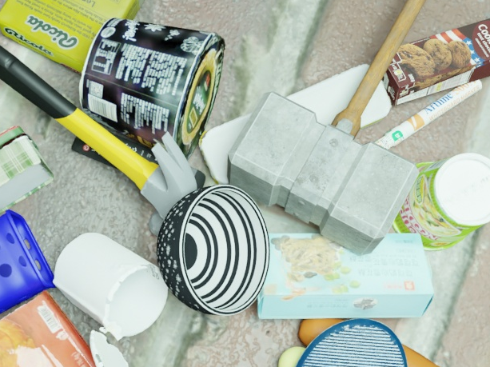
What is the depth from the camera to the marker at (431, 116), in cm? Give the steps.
Opposite edges: (378, 145), (481, 80)
Actual span across the line of sight ≈ 13.2 cm
Span in the image = √((481 - 378)² + (145 - 80)²) = 122 px
Focal length ≈ 730 px
Depth = focal length · actual span / span in the image = 730 · 13.2 / 122 = 79.0 cm
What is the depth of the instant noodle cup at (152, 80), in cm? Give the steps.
Opposite edges: (80, 87), (218, 87)
Actual span across the line of sight ≈ 13.9 cm
Span in the image = 218 - 80 = 138 px
Depth = focal length · actual span / span in the image = 730 · 13.9 / 138 = 73.5 cm
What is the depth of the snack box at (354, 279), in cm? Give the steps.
Opposite edges: (265, 280), (432, 280)
Actual span across the line of sight ≈ 17.1 cm
Span in the image = 432 - 265 = 167 px
Depth = focal length · actual span / span in the image = 730 · 17.1 / 167 = 74.7 cm
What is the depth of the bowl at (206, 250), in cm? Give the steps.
Opposite edges: (214, 185), (214, 314)
Actual span across the line of sight ≈ 12.2 cm
Span in the image = 314 - 185 = 129 px
Depth = focal length · actual span / span in the image = 730 · 12.2 / 129 = 69.0 cm
